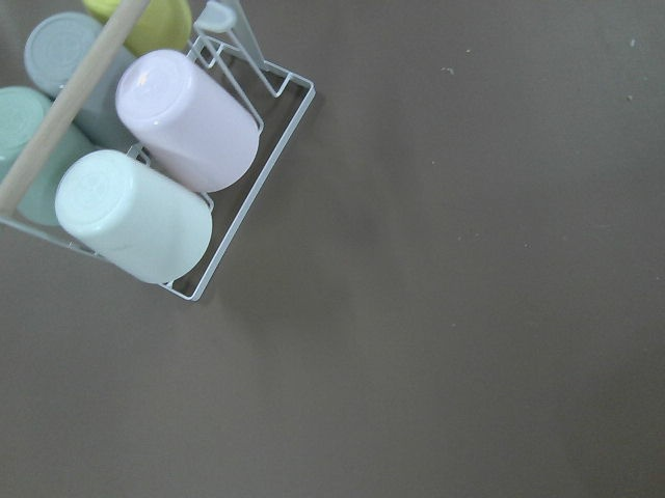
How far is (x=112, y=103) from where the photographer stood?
329 mm

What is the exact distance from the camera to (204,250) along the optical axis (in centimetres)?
34.7

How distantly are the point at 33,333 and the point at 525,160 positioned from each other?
46.7 cm

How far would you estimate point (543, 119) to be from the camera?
429 millimetres

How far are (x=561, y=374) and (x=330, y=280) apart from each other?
20.1 centimetres

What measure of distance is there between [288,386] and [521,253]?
22.5 cm

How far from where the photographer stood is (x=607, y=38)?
43.8 centimetres

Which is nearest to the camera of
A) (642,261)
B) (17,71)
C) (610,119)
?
(642,261)

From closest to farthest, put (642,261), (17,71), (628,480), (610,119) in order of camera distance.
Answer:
1. (628,480)
2. (642,261)
3. (610,119)
4. (17,71)

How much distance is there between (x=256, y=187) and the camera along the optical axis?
1.442 feet

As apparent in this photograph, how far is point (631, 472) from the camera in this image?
36.5cm

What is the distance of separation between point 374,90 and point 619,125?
218mm

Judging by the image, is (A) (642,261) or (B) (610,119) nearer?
(A) (642,261)

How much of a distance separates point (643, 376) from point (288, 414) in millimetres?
285

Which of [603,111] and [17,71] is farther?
[17,71]

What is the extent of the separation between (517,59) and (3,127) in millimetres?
414

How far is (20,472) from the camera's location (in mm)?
414

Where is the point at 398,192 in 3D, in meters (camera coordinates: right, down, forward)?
(0.058, -0.053, 0.429)

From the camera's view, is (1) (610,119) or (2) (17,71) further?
(2) (17,71)

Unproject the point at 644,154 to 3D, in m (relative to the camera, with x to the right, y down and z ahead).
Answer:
(0.268, -0.084, 0.414)

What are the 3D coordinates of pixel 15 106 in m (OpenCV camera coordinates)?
(-0.201, -0.092, 0.304)

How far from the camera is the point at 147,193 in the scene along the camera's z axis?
11.53 inches

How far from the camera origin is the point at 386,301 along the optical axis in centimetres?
41.1
